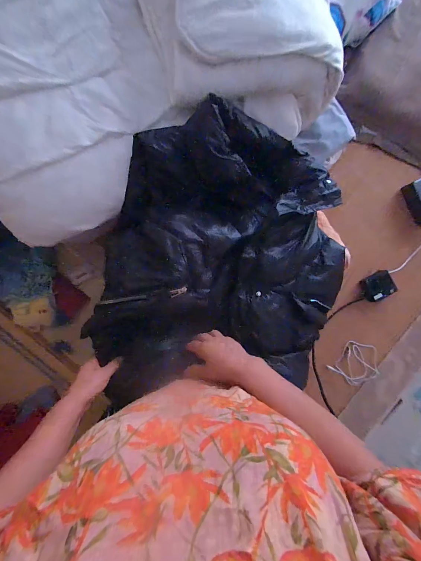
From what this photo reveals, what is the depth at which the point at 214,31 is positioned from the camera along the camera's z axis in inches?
18.28

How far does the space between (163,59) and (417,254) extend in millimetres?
814

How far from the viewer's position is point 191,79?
1.563 feet

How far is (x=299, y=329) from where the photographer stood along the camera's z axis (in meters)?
0.576

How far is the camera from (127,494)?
201 mm

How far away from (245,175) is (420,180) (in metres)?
0.565

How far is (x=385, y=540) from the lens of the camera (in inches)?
7.42

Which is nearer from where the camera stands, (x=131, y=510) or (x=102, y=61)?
(x=131, y=510)

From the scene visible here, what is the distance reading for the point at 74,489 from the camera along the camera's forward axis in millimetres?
212

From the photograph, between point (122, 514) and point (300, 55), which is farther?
point (300, 55)

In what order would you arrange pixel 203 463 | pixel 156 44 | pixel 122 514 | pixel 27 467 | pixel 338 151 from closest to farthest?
pixel 122 514 → pixel 203 463 → pixel 27 467 → pixel 156 44 → pixel 338 151

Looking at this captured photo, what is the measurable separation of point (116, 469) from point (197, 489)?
0.228ft

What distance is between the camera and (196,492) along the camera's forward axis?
0.693ft

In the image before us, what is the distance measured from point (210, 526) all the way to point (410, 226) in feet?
2.879

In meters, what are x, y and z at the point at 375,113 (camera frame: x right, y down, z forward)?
(0.487, -0.494, 0.762)

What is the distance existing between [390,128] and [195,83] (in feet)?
2.011

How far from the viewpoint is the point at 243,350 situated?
45.9cm

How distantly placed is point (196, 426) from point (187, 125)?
1.644 ft

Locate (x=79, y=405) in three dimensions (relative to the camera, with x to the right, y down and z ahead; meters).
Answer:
(-0.224, 0.214, 0.443)

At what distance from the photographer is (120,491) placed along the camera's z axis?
0.202 meters

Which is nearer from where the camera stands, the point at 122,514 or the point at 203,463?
the point at 122,514

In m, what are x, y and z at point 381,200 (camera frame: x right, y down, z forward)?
(0.512, -0.239, 0.773)

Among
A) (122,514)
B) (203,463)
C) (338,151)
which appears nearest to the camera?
(122,514)
